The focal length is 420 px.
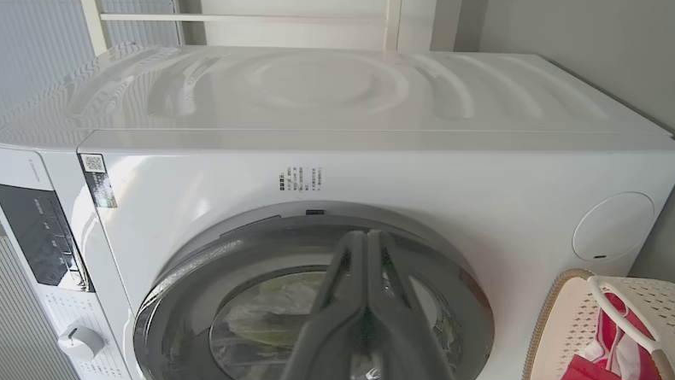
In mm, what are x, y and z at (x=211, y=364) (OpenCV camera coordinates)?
(-170, 236, 583)

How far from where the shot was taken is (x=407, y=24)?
111.4 centimetres

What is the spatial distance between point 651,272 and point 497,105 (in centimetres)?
28.9

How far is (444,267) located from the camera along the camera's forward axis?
462 millimetres

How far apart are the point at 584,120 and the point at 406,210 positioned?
0.809 ft

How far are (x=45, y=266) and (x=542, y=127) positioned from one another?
2.016ft

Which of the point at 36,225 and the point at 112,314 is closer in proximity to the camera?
the point at 36,225

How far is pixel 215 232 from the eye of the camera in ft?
1.497

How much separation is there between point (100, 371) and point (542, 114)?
698 mm

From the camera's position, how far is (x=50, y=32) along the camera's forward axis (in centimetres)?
108.7

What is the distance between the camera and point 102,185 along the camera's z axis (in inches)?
17.41

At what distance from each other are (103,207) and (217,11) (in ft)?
2.544

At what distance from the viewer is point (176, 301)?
474mm

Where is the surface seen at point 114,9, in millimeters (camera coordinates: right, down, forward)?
(-560, -455, 1048)

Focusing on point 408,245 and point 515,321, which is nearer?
point 408,245

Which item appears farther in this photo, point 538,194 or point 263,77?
point 263,77

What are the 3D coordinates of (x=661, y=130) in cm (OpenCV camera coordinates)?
(38.4, -7.1, 47.4)

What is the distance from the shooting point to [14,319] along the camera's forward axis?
1.615 meters

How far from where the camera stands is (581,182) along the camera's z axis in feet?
1.466

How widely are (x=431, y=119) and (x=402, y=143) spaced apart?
70 mm

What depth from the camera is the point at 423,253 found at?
1.477 feet

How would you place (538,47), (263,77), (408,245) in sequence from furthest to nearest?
(538,47) → (263,77) → (408,245)

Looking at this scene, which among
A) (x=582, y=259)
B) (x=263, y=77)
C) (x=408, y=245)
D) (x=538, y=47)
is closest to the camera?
(x=408, y=245)
